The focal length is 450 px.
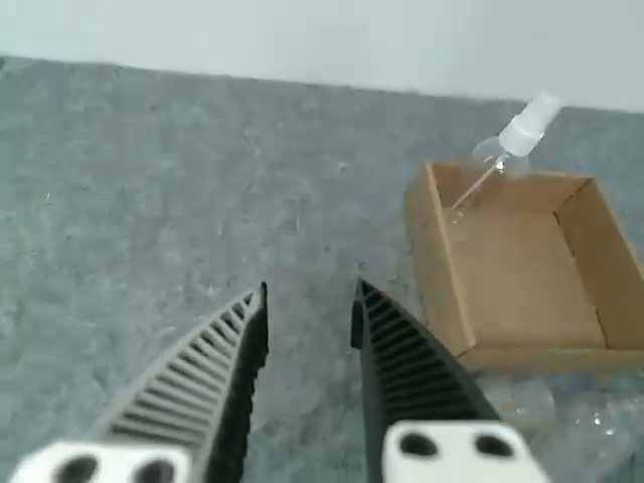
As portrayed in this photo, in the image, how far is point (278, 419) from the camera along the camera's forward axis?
0.31 meters

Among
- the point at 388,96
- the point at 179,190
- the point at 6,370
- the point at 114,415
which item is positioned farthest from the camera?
the point at 388,96

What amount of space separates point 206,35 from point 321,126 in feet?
0.53

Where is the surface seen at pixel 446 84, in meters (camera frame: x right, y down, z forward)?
(0.158, -0.204, 0.572)

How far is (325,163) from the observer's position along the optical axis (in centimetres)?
46.9

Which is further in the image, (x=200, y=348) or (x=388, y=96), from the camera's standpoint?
(x=388, y=96)

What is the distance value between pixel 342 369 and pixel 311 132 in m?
0.27

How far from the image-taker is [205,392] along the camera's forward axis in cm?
8.9

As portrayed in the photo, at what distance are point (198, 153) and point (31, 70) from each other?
20.8cm

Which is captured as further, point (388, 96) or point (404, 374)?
point (388, 96)

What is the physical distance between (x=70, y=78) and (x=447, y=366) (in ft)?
1.70

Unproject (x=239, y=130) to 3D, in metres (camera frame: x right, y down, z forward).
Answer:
(-0.084, -0.121, 0.473)

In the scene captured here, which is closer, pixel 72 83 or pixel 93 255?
pixel 93 255

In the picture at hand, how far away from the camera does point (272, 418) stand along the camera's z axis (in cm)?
31.3

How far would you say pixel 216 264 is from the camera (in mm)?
380

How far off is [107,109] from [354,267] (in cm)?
29.6

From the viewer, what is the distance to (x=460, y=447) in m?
0.07

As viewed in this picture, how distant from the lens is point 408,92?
0.58m

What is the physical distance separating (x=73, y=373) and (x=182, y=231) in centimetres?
13.6

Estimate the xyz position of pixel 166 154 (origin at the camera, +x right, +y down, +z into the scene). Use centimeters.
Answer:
(-14.7, -8.7, 43.3)

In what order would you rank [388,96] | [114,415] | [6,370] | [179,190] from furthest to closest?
[388,96], [179,190], [6,370], [114,415]

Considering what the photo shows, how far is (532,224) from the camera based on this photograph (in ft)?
1.54

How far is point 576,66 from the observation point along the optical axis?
557 millimetres
